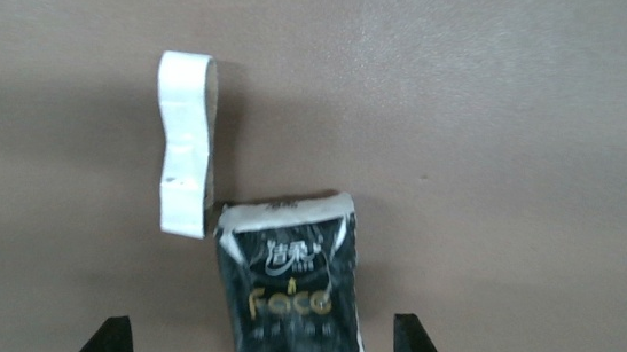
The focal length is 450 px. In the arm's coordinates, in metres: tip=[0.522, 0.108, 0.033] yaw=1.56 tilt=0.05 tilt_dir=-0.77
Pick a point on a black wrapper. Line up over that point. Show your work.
Black wrapper: at (292, 288)
Going straight down, the gripper lands at: (264, 321)
Error right in the image ≈ 0.011 m
Error up in the image ≈ 0.014 m
Image right, in the arm's axes = (cos(yaw), sin(yaw)) = (cos(1.56), sin(1.56)) = (0.011, 1.000)
Image up, in the arm's axes = (-sin(yaw), cos(yaw)) = (-1.000, 0.011)
Move = error right · image right + error up · image up = 0.011 · (0.011, 1.000) + 0.014 · (-1.000, 0.011) = (-0.014, 0.011) m
New position = tip + move = (0.522, 0.108) + (-0.014, 0.011) = (0.508, 0.119) m
Length of the move = √((-0.014)² + 0.011²) = 0.018 m
Lined up before the move (within 0.02 m)? 0.018 < 0.02, so yes
